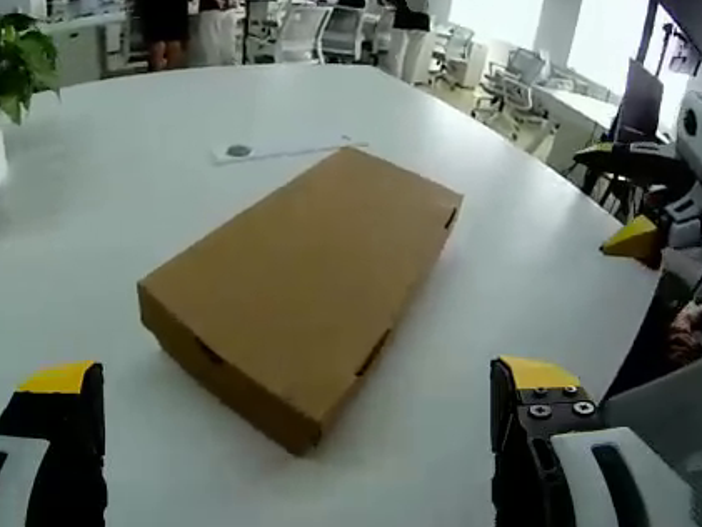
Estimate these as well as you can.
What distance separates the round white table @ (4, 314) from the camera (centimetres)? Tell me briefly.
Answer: From the viewpoint of this photo, the round white table @ (4, 314) is 22.7 cm away.
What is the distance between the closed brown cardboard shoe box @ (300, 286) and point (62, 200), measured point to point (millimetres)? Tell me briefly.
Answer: As the crow flies, the closed brown cardboard shoe box @ (300, 286) to point (62, 200) is 391 mm.
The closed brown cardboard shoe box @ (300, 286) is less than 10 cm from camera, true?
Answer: No.
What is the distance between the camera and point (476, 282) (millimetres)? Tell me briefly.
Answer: Point (476, 282) sits 414 mm from the camera.
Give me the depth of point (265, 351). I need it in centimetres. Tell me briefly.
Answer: Point (265, 351) is at a depth of 20.0 cm.
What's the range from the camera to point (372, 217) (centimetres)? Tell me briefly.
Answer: In camera coordinates, point (372, 217) has a depth of 31.3 cm.
